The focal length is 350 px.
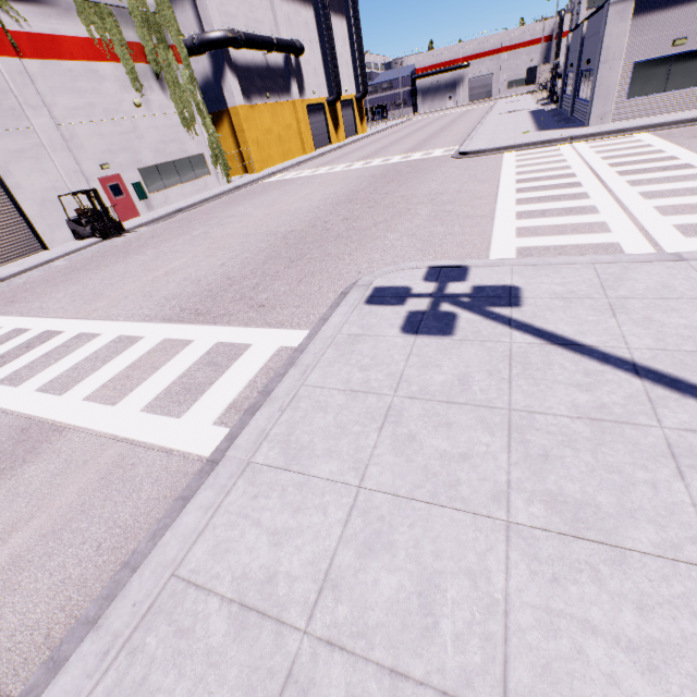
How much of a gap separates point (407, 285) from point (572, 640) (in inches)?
209

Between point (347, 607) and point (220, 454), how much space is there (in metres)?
2.32

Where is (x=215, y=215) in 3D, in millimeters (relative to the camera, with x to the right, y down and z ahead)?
(-7016, -7016, 18328)

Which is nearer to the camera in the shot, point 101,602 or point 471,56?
point 101,602

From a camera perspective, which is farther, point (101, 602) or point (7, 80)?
point (7, 80)

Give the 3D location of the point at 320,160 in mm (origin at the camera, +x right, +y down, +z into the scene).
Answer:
(-2585, -17486, 32438)

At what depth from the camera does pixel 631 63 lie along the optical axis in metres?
16.7

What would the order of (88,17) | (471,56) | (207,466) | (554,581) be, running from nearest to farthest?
(554,581)
(207,466)
(88,17)
(471,56)

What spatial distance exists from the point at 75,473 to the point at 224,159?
2833 cm

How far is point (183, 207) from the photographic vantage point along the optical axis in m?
21.2

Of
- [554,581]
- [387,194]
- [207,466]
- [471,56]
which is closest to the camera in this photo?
[554,581]

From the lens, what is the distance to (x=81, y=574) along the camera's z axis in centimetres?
330

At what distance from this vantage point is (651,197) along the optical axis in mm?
8797

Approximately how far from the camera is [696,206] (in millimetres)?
7832

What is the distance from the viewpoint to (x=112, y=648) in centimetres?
249

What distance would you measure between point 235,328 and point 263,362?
159 cm

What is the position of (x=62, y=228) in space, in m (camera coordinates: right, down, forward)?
(-14.39, -6.06, 17.55)

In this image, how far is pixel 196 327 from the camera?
7.33 m

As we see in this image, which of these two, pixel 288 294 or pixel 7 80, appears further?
pixel 7 80

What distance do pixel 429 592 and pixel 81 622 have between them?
2.87m

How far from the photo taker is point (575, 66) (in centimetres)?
2317

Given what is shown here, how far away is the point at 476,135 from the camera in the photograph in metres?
24.3

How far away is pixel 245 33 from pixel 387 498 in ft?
119
